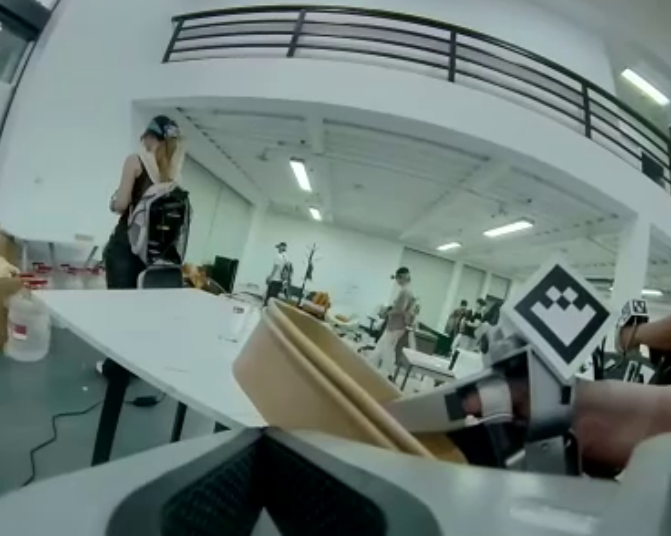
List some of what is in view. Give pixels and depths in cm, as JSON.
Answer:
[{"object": "container", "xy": [330, 372], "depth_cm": 12.6}]

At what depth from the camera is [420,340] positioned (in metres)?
4.491

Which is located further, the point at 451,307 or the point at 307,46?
the point at 451,307

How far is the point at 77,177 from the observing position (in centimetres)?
190.5

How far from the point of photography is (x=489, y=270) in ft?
18.021

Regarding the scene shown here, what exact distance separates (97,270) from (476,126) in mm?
3563

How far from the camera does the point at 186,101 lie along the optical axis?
8.086ft

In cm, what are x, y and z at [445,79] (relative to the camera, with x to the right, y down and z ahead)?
(112.3, -176.8, 244.1)

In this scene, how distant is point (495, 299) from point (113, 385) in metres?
6.318

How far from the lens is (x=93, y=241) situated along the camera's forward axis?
1819 mm

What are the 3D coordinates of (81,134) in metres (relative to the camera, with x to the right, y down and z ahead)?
(-2.348, -1.437, 1.835)

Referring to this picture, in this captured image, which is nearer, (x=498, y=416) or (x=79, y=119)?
(x=498, y=416)

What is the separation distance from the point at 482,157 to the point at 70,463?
4.012 m

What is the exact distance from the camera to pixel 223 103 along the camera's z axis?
2509 mm

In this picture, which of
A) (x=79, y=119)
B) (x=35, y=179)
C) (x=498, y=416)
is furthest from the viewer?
(x=79, y=119)

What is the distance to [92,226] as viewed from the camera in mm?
2189

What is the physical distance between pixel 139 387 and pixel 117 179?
249.3 cm

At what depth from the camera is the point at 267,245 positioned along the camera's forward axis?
5.339 metres
